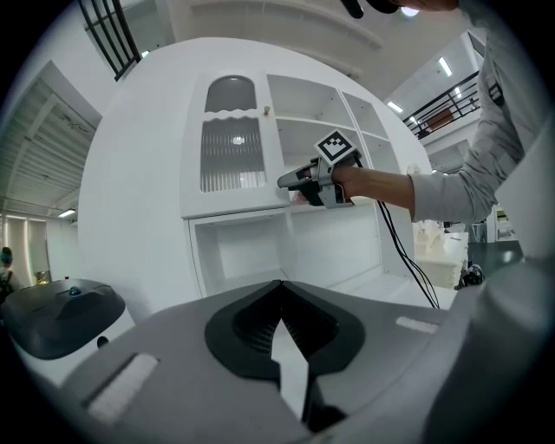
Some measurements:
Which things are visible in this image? White cabinet, ribbed glass panel, shelves, a person's arm, handheld device with a marker, black cables, ceiling lights, railings, gripper
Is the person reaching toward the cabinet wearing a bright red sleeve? No, the visible sleeve is light grey.
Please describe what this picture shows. A fisheye view from a gripper shows a person holding a handheld device with a black-and-white square marker in front of a white cabinet with a ribbed glass door and open shelves.
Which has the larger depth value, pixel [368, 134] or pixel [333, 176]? Pixel [368, 134] lies farther out.
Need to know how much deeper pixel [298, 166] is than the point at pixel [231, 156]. 304 mm farther.
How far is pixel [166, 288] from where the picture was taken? About 454 mm.
